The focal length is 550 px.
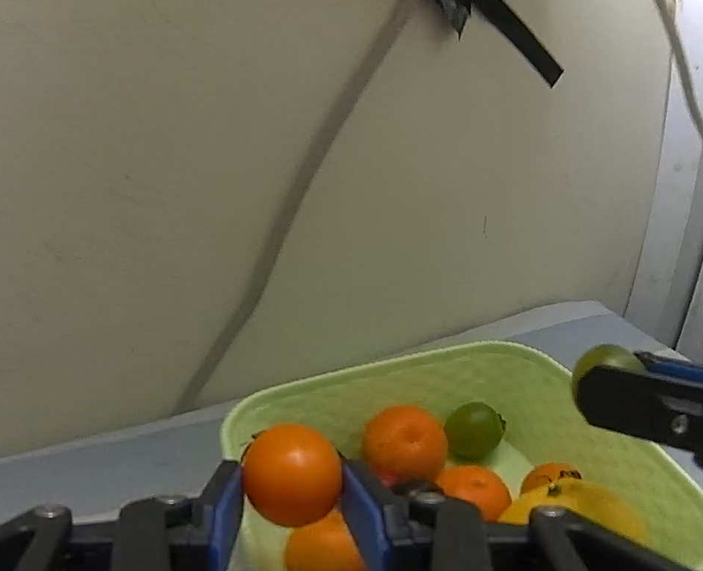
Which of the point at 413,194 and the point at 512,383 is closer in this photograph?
the point at 512,383

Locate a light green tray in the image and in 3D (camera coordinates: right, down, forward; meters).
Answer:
(681, 489), at (0.139, 0.079, 0.189)

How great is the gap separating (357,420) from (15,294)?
0.656ft

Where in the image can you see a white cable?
(689, 95)

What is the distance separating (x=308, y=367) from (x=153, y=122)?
0.627 ft

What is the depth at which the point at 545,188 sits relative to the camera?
15.92 inches

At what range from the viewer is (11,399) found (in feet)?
0.935

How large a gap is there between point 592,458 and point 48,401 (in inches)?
12.13

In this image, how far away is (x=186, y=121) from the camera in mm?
275

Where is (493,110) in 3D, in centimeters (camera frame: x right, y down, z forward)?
(9.7, -12.0, 35.5)

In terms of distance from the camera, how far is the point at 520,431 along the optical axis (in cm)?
29.0

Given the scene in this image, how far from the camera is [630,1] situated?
37.0 centimetres

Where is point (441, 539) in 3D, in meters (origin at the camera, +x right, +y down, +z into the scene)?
(0.015, 0.041, 0.083)

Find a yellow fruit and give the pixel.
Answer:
[584,507]

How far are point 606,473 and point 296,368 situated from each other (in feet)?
0.697

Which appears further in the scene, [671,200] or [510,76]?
[671,200]

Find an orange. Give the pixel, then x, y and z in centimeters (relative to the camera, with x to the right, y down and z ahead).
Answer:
[291, 474], at (-1.4, 4.6, 13.0)

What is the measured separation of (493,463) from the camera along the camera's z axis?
283 millimetres

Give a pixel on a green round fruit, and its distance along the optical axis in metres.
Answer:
(473, 429), 0.273 metres

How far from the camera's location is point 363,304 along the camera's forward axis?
372mm

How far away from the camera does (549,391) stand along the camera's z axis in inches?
10.85

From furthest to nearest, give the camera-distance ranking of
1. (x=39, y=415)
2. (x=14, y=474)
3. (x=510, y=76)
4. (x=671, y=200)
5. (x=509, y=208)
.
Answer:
(x=671, y=200), (x=509, y=208), (x=510, y=76), (x=39, y=415), (x=14, y=474)
